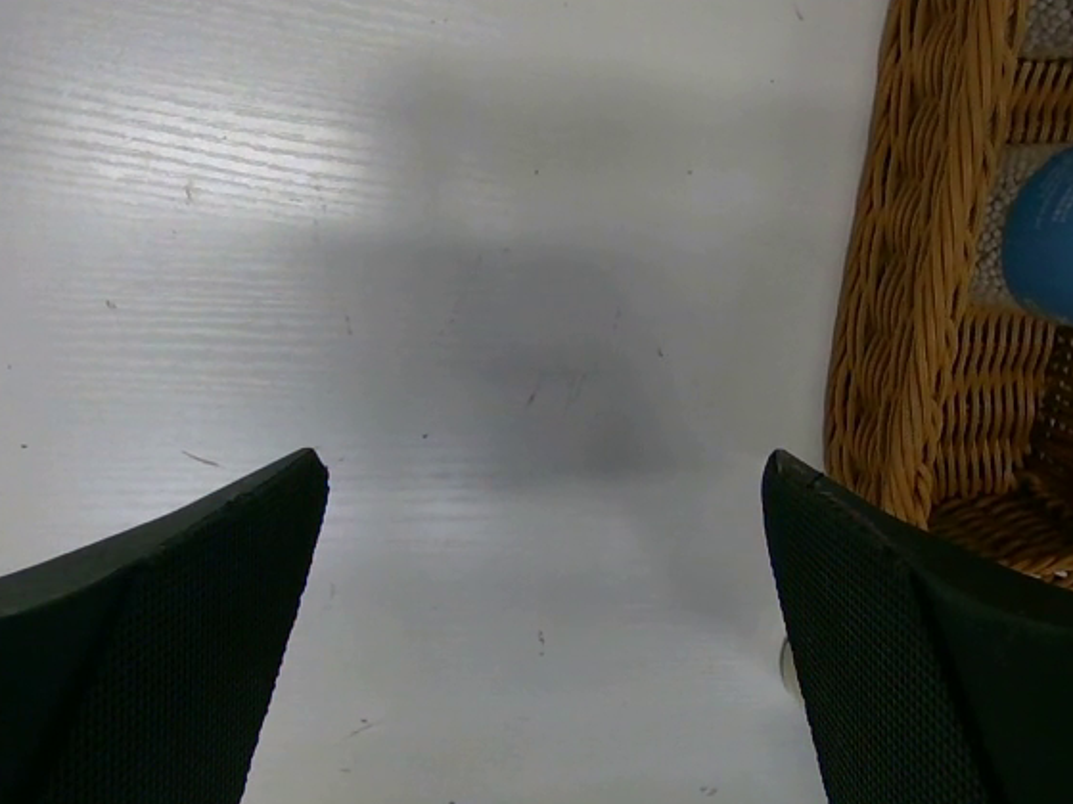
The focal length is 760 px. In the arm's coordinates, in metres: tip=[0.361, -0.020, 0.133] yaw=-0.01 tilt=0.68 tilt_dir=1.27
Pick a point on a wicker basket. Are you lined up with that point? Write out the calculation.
Wicker basket: pixel (1018, 435)
Spot straight below the gripper: (477, 344)
Gap right in the picture ≈ 0.227 m
Gap up in the picture ≈ -0.047 m
Picture right, in the arm's axes = (cos(yaw), sin(yaw)) = (cos(-0.01), sin(-0.01)) = (1.000, -0.010)
Picture up, in the arm's axes = (-sin(yaw), cos(yaw)) = (0.010, 1.000)
Move = gap right × picture right + gap up × picture up = 0.227 × (1.000, -0.010) + (-0.047) × (0.010, 1.000) = (0.227, -0.049) m
Goal = tip + move = (0.361, -0.020) + (0.227, -0.049) = (0.588, -0.069) m
Length of the move = √(0.227² + (-0.049)²) = 0.232 m
Lined up (within 0.02 m)? 0.232 ≥ 0.02, so no
